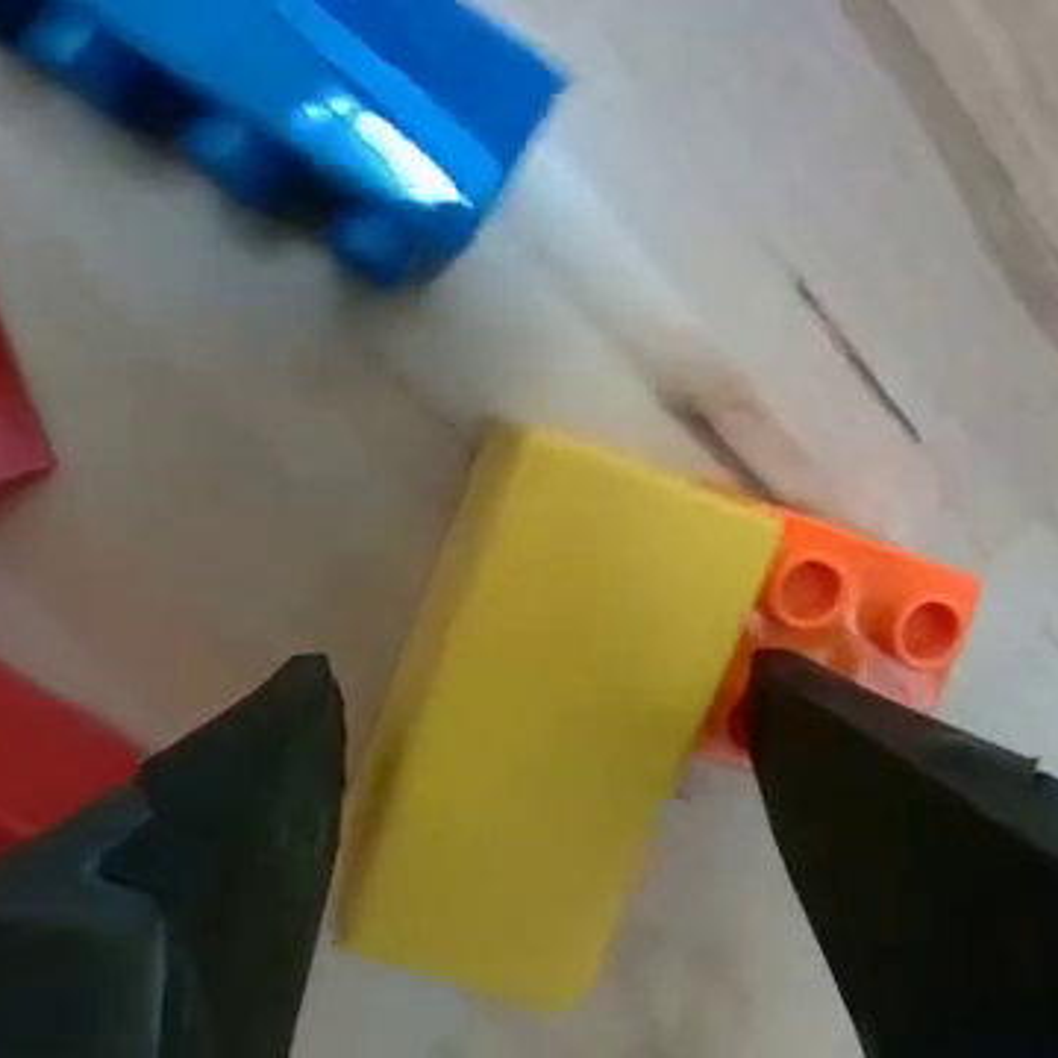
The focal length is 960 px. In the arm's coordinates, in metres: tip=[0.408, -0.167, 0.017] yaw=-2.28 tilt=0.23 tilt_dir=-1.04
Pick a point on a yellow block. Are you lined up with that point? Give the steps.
Yellow block: pixel (545, 706)
Spot straight below the gripper: (565, 700)
Gap right in the picture ≈ -0.004 m
Gap up in the picture ≈ 0.002 m
Picture right, in the arm's axes = (cos(yaw), sin(yaw)) = (cos(-2.28), sin(-2.28)) = (-0.651, -0.759)
Picture up, in the arm's axes = (-sin(yaw), cos(yaw)) = (0.759, -0.651)
Move = gap right × picture right + gap up × picture up = -0.004 × (-0.651, -0.759) + 0.002 × (0.759, -0.651) = (0.004, 0.002) m
Target = tip + move = (0.408, -0.167) + (0.004, 0.002) = (0.412, -0.165) m
Length of the move = √(0.004² + 0.002²) = 0.004 m
Lined up (within 0.02 m)? 0.004 < 0.02, so yes
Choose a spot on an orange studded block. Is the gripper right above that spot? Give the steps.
Orange studded block: pixel (853, 618)
Spot straight below the gripper: (565, 700)
Gap right in the picture ≈ 0.034 m
Gap up in the picture ≈ 0.008 m
Picture right, in the arm's axes = (cos(yaw), sin(yaw)) = (cos(-2.28), sin(-2.28)) = (-0.651, -0.759)
Picture up, in the arm's axes = (-sin(yaw), cos(yaw)) = (0.759, -0.651)
Move = gap right × picture right + gap up × picture up = 0.034 × (-0.651, -0.759) + 0.008 × (0.759, -0.651) = (-0.016, -0.031) m
Target = tip + move = (0.408, -0.167) + (-0.016, -0.031) = (0.392, -0.198) m
Length of the move = √((-0.016)² + (-0.031)²) = 0.035 m
Lined up (within 0.02 m)? 0.035 ≥ 0.02, so no
